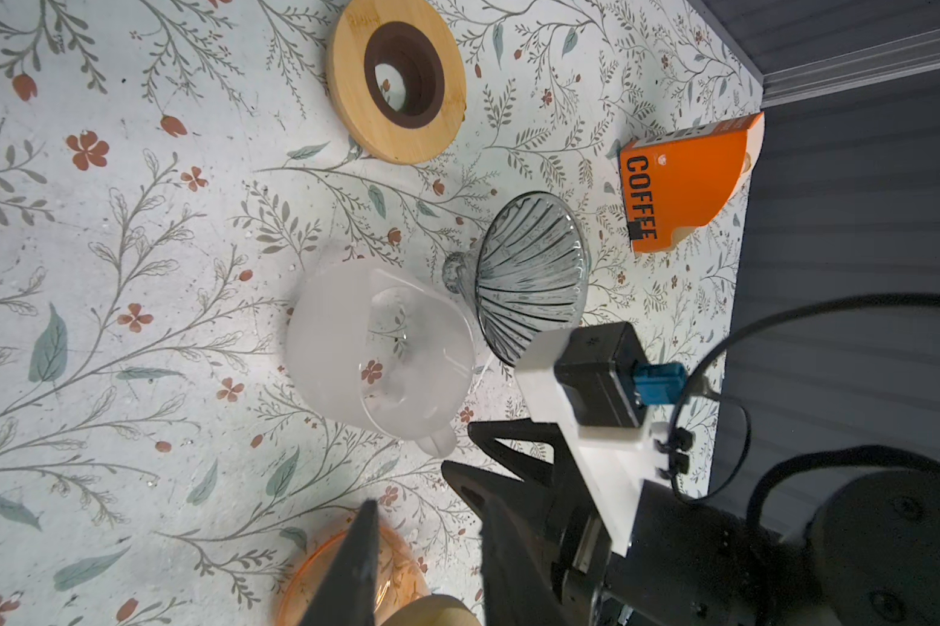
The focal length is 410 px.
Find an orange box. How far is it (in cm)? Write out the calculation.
Pixel: (685, 171)
Endpoints: (686, 129), (706, 223)
Apparent size = √((706 − 686)² + (223 − 129)²) = 96 px
Real size ≈ 9.0 cm
Depth = focal length × real size ÷ apparent size = 410 × 9.0 ÷ 96 = 38.4 cm
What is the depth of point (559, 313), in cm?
29.9
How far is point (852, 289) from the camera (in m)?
0.614
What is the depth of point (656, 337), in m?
0.532
